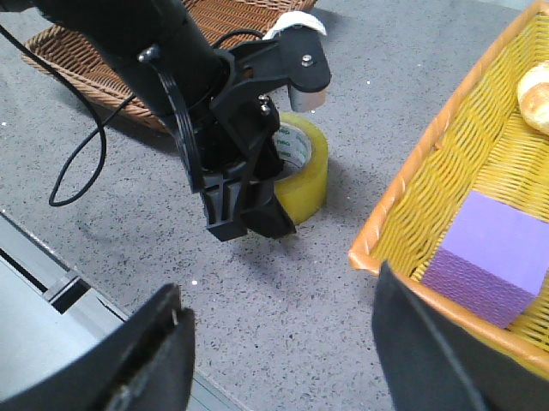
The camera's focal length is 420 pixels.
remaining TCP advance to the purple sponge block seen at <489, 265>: 131 mm
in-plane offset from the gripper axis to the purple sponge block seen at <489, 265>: Right 129 mm; down 61 mm
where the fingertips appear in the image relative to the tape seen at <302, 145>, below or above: Below
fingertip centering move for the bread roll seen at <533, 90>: Right 242 mm; up 23 mm
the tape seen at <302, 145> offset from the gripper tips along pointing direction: 291 mm
